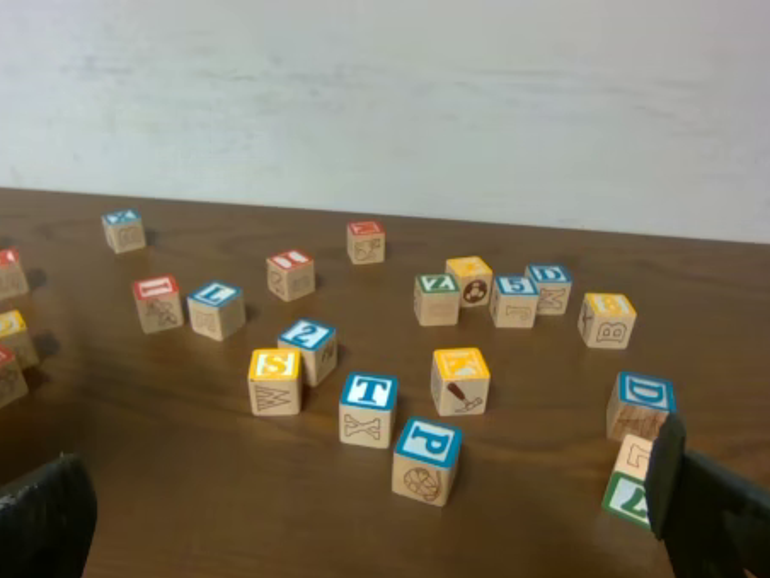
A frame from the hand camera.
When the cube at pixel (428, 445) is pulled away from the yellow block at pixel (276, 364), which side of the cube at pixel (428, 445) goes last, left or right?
Left
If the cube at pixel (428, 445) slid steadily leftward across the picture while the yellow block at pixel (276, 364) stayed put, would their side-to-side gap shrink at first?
Yes
